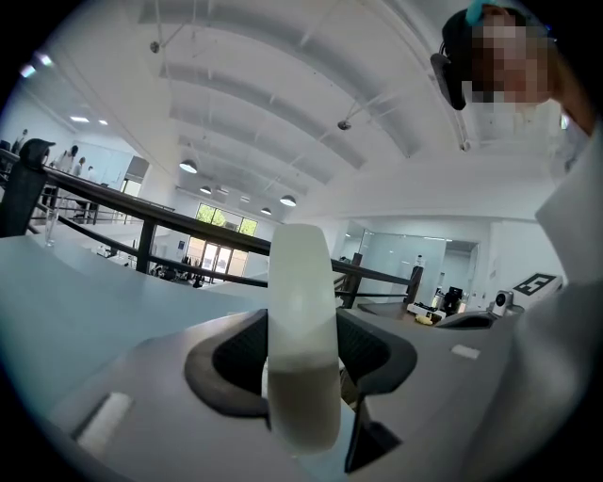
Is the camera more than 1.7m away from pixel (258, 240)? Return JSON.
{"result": false}
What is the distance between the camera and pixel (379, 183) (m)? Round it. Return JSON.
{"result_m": 3.1}
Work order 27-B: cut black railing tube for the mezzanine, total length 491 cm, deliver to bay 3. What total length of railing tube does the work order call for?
The work order calls for 491 cm of railing tube.
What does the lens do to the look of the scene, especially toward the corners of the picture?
It gives a curved, fisheye view with dark corners.
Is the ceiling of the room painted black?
No, it's white
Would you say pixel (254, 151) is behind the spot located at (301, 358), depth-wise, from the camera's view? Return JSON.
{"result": true}
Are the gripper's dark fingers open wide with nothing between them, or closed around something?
Closed around a pale object
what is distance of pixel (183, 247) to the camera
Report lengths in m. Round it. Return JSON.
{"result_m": 5.8}
